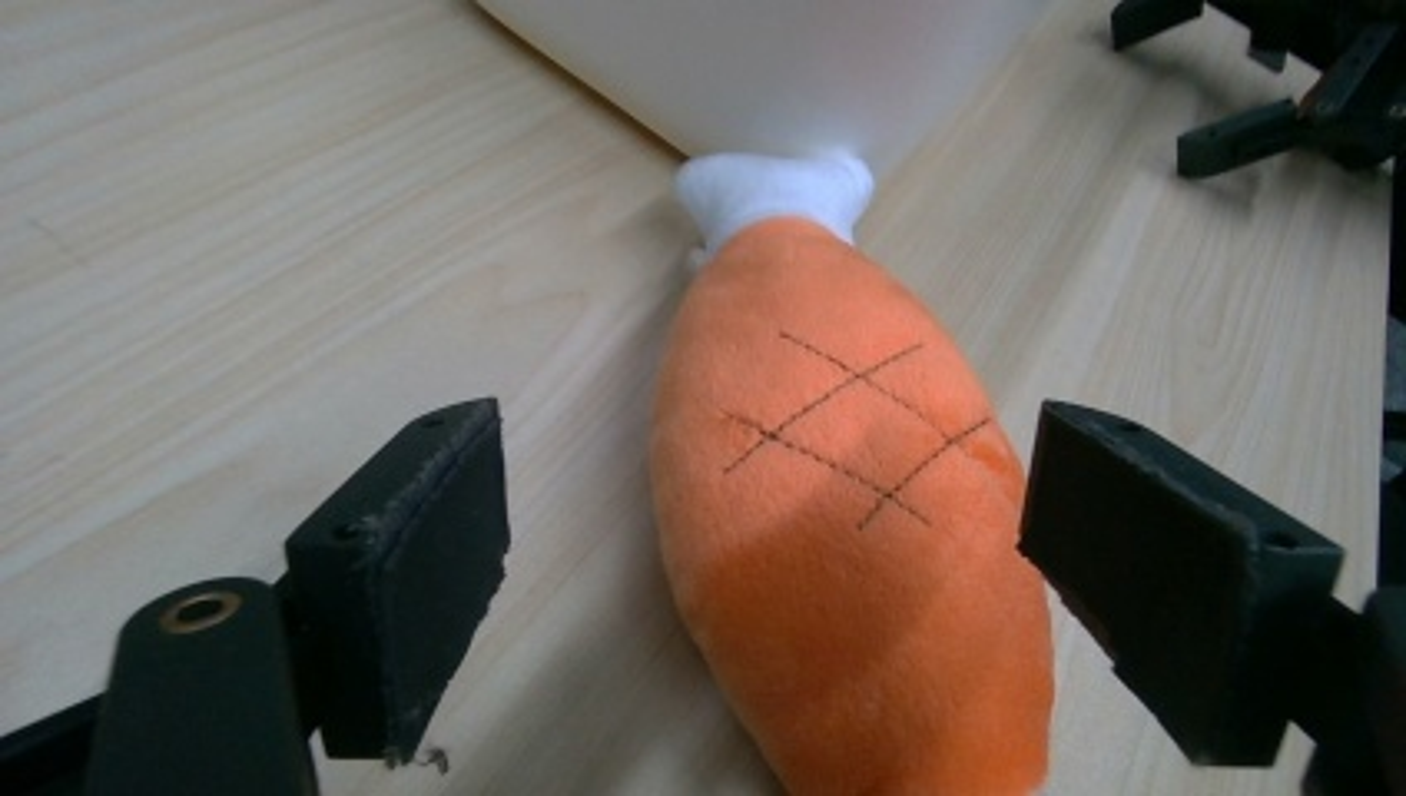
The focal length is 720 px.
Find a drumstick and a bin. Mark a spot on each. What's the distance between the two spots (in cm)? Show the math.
Drumstick: at (847, 548), depth: about 12.7 cm
Bin: at (764, 64), depth: about 19.0 cm
Offset across the image: about 11.5 cm
Depth offset = 19.0 - 12.7 = 6.3 cm
Distance = sqrt(offset across the image^2 + depth offset^2) = sqrt(11.5^2 + 6.3^2) = 13.1 cm
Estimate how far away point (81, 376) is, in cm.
15.0
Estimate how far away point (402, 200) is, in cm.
19.7
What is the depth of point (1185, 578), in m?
0.071
